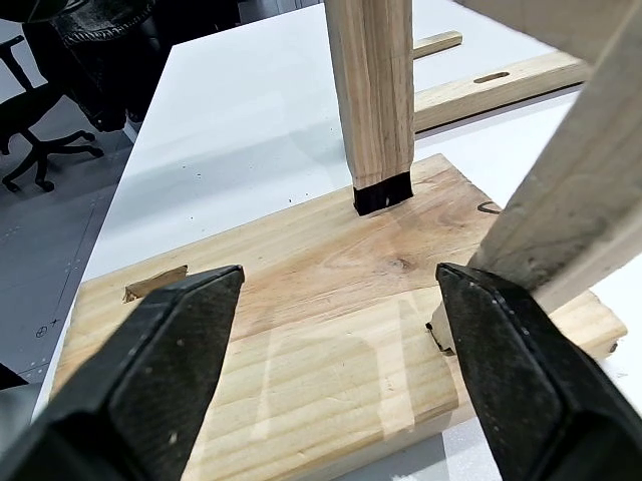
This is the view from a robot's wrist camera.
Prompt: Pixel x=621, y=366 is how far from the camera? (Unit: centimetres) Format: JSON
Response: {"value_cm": 12}

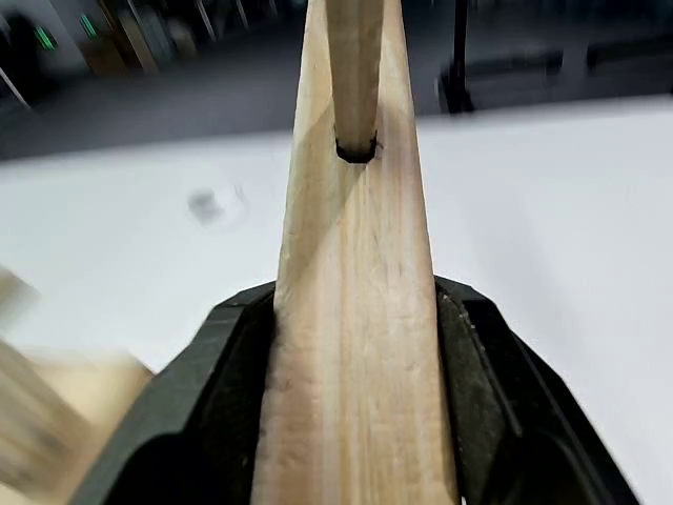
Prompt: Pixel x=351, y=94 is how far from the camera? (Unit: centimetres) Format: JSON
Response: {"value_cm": 8}

